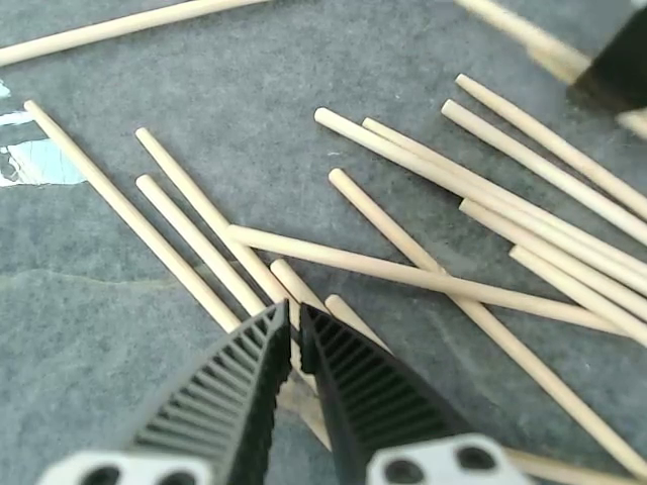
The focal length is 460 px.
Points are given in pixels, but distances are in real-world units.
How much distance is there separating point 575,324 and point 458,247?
0.143 feet

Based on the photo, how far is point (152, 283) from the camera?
0.15 m

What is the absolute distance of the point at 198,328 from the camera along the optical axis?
0.15m

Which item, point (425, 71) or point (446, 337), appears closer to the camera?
point (446, 337)

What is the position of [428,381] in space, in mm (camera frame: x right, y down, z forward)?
(33, 43, 143)

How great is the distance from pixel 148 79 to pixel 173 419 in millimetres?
133

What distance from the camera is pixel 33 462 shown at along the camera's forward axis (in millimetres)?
138

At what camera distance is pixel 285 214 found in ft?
0.52

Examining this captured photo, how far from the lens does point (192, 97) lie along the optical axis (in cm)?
16.9

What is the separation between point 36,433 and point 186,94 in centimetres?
12.3

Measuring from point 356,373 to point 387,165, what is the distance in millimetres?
88

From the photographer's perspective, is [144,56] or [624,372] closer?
[624,372]

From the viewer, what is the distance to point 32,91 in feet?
0.56

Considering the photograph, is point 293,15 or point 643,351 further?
point 293,15

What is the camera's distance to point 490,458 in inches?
2.58

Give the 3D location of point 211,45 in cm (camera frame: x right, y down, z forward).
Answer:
(-4.2, -7.5, 17.4)

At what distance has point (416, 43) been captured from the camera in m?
0.17
